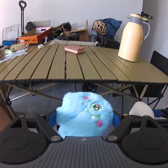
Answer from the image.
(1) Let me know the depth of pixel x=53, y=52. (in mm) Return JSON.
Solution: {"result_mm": 529}
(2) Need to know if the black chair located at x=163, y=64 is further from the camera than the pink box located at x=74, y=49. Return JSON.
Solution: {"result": true}
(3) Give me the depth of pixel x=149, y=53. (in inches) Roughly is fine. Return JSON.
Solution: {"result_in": 81}
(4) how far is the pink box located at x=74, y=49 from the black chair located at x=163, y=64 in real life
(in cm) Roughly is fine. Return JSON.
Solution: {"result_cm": 76}
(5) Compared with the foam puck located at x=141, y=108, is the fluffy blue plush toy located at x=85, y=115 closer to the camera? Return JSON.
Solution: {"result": true}
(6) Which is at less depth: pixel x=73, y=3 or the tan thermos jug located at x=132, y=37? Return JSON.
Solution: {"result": "tan thermos jug located at x=132, y=37"}
